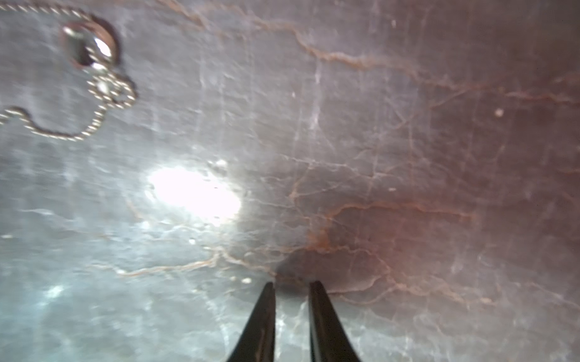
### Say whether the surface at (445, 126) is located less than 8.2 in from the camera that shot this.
yes

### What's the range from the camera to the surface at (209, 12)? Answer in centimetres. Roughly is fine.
Around 7 cm.

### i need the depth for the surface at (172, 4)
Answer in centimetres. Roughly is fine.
Maybe 7 cm.

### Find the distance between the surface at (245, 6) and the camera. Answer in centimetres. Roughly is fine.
7 cm from the camera.

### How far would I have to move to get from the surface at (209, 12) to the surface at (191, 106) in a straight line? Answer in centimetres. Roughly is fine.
Best guess: 3 cm.

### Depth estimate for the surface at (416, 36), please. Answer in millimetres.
The surface at (416, 36) sits about 76 mm away.

